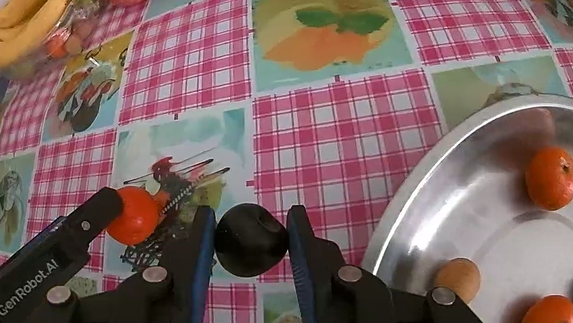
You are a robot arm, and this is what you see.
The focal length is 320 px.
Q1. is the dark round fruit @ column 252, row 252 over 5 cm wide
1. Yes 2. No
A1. 2

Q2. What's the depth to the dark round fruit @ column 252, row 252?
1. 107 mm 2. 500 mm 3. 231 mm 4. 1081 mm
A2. 1

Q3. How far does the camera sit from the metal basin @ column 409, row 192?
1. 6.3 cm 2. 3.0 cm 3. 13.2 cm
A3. 3

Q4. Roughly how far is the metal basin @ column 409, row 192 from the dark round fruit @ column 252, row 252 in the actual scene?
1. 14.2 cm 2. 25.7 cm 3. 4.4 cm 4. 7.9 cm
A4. 4

